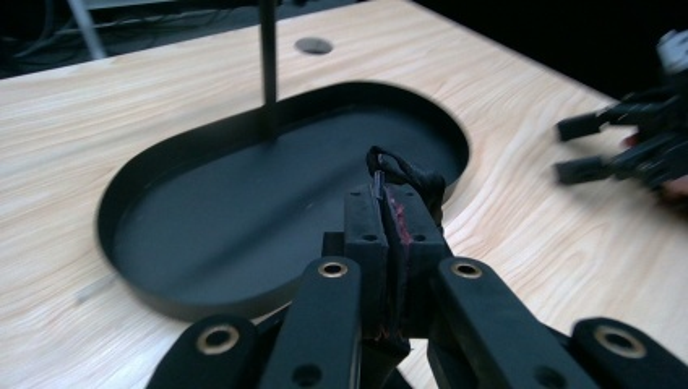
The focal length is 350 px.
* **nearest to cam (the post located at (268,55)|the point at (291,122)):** post located at (268,55)
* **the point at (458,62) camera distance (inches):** 18.6
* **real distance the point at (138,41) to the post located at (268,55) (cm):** 172.6
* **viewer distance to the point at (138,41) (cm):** 160.2
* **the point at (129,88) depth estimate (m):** 0.351
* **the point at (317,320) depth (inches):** 2.3
